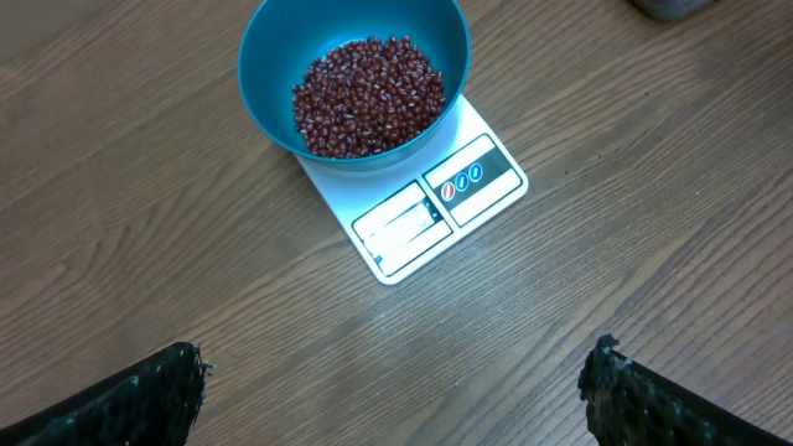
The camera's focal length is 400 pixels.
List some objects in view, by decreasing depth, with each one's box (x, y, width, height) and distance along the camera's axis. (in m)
white digital kitchen scale: [297, 97, 232, 188]; 0.341 m
red bean: [292, 36, 154, 123]; 0.326 m
blue bowl: [239, 0, 232, 171]; 0.325 m

